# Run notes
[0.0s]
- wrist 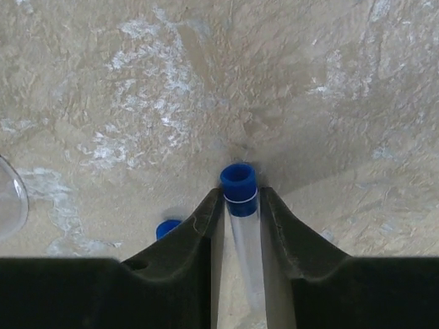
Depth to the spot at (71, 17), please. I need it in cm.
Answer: 11.5 centimeters
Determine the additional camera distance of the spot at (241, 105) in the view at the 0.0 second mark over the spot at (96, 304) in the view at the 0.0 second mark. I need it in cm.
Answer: 9.6 centimeters
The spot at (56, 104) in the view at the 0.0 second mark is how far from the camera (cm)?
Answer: 13.3 centimeters
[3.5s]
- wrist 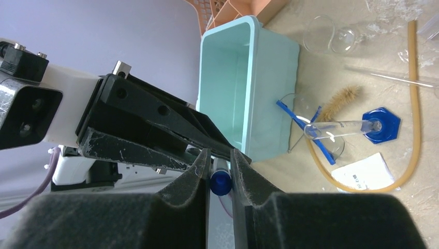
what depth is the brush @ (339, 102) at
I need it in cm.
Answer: 39.1 centimeters
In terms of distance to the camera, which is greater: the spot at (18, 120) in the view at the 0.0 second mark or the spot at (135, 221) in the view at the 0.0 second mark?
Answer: The spot at (135, 221) in the view at the 0.0 second mark
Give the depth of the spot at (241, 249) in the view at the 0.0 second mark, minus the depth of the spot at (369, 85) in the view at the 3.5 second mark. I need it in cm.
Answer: -18.8 centimeters
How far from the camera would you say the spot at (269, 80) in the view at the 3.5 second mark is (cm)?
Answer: 42.4 centimeters
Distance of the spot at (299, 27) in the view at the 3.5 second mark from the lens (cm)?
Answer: 47.3 centimeters
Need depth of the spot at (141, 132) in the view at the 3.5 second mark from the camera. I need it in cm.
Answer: 19.1 centimeters
